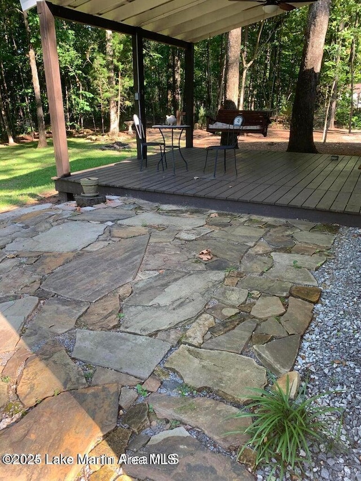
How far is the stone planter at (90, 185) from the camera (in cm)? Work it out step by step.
Edge pixels: (89, 177), (89, 196)
Actual span ≈ 24.0 cm
Apparent span = 196 - 177 = 19 px
Focal length ≈ 360 px
Distance = focal length · actual span / apparent span = 360 · 24.0 / 19 = 454.7 cm
